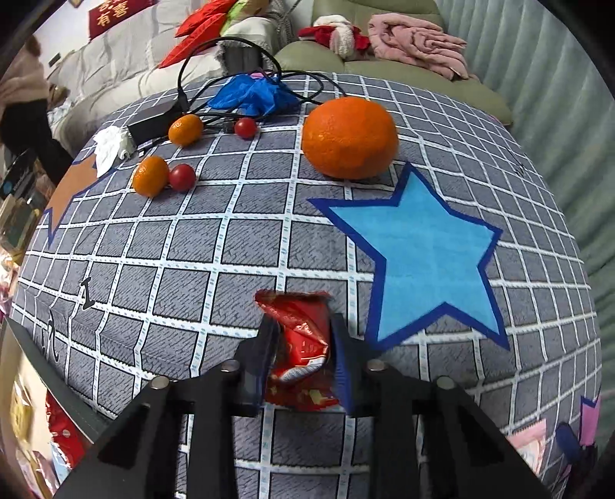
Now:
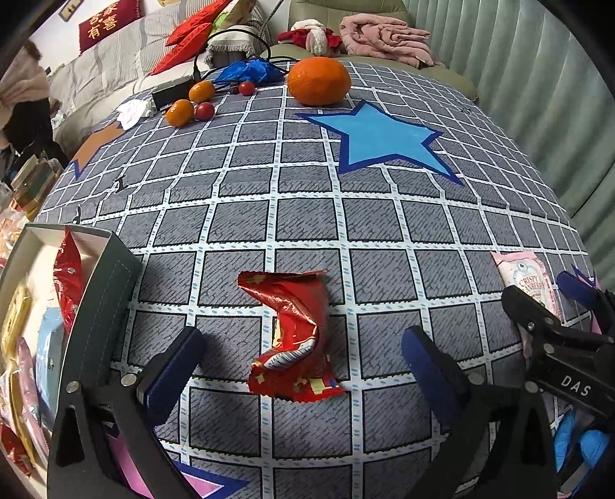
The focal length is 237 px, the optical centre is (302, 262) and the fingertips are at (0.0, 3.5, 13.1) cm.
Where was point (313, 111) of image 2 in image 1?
[338, 193]
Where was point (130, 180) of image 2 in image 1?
[96, 293]
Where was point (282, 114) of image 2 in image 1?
[291, 200]
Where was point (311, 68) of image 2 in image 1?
[342, 123]
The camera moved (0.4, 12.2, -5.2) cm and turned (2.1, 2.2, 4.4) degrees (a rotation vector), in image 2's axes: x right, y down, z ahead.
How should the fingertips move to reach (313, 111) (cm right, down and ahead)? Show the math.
Same point in image 1: (338, 193)
Lens distortion: too large to triangulate
Depth ~ 22.6 cm
Right of the camera ~ 1.2 cm
Down from the camera ~ -16.9 cm
From the fingertips = (right, down, depth) - fingertips = (1.2, -16.9, 22.6) - (0.0, 3.5, 13.1) = (1.2, -20.4, 9.5) cm
If I closed now, would that point be between the fingertips? no
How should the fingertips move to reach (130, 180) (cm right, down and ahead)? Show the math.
Same point in image 1: (96, 293)
Lens distortion: too large to triangulate
Depth ~ 17.7 cm
Right of the camera ~ -16.8 cm
Down from the camera ~ -8.0 cm
From the fingertips = (right, down, depth) - fingertips = (-16.8, -8.0, 17.7) - (0.0, 3.5, 13.1) = (-16.8, -11.5, 4.6) cm
If I closed now, would that point be between the fingertips? no
